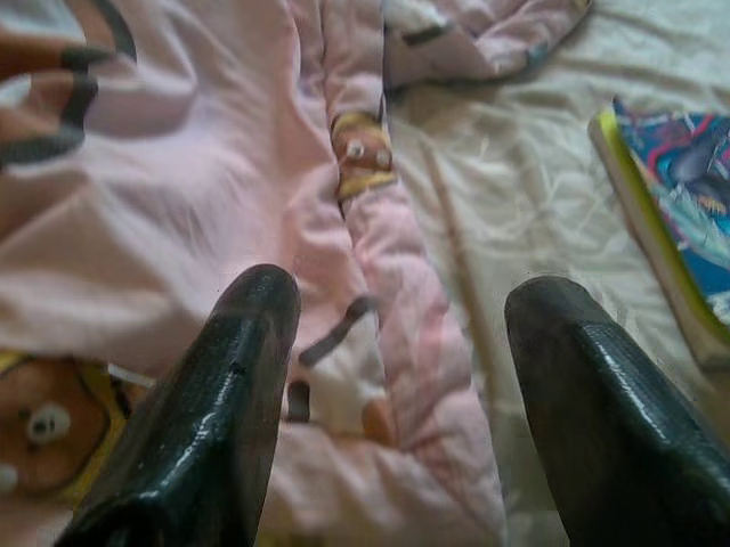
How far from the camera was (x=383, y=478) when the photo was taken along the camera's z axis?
0.195m

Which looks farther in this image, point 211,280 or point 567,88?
point 567,88

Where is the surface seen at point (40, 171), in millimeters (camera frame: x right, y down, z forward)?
(-117, -36, 162)

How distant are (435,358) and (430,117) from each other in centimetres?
19.7

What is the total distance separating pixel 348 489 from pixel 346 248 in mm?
115

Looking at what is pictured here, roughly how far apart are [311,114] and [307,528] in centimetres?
22.7

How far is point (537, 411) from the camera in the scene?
0.285 ft

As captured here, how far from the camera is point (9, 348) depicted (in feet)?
0.467

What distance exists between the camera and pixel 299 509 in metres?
0.188

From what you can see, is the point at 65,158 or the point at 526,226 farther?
the point at 526,226

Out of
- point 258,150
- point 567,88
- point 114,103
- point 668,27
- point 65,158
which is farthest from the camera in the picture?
point 668,27

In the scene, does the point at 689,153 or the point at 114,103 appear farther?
the point at 689,153

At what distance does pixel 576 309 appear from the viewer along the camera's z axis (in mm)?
80

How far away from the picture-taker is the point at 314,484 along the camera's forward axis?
190 millimetres

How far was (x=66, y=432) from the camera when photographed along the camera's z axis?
0.149 meters

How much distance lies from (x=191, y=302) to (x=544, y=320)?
0.134 metres

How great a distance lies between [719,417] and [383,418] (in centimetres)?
16.9

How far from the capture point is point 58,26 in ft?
0.681

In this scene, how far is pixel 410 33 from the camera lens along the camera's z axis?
0.328 meters

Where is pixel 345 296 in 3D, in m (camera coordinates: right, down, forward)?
(-0.011, 0.012, 0.225)

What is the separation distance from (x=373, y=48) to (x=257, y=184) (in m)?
0.142

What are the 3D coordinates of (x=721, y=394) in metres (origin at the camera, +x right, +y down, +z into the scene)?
(0.179, 0.062, 0.230)

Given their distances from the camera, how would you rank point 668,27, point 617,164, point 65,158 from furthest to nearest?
point 668,27, point 617,164, point 65,158
